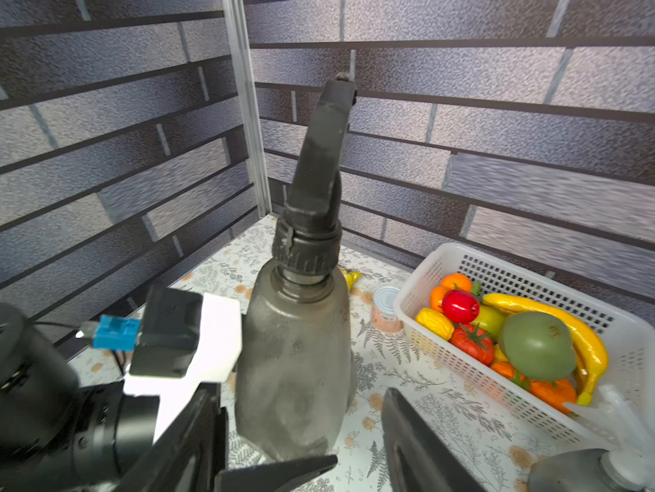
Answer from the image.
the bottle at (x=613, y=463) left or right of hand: Right
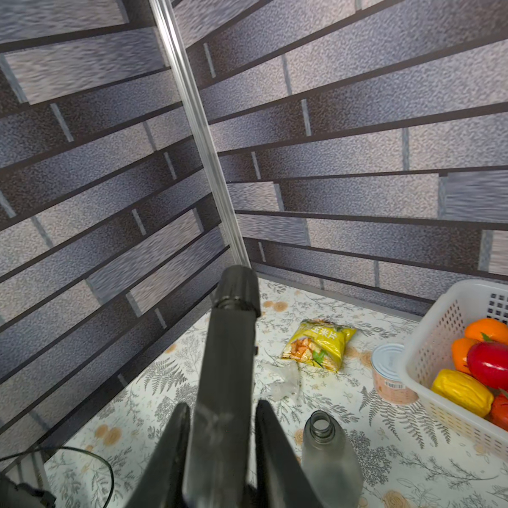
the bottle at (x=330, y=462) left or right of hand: Right
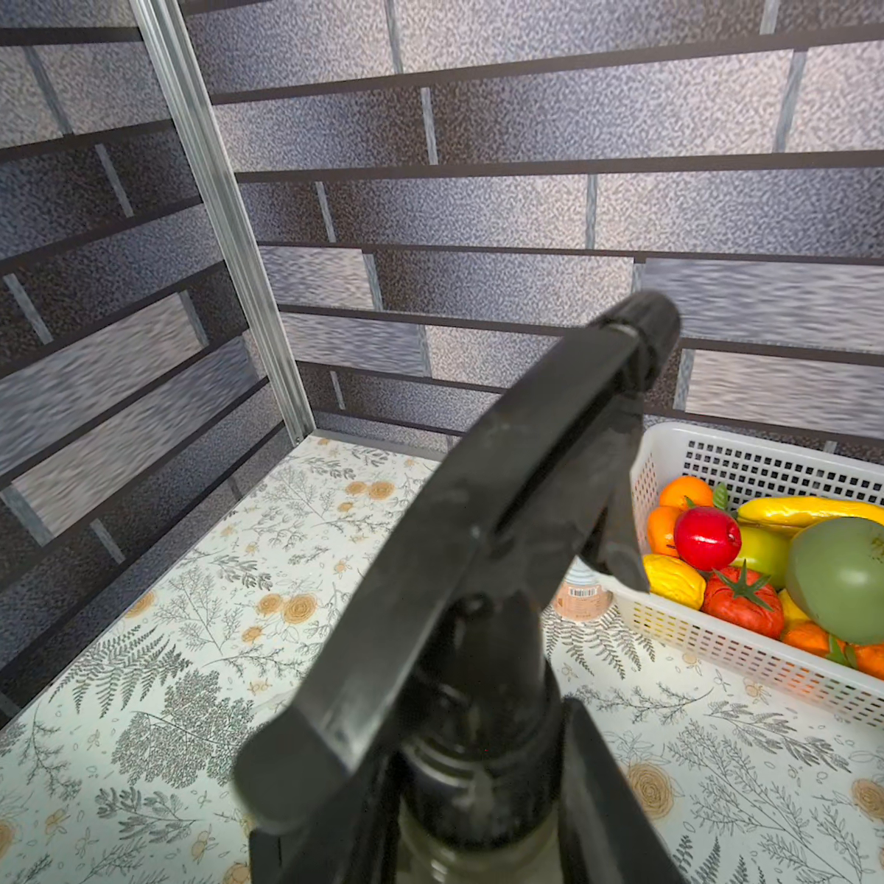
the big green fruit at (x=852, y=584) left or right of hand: Right
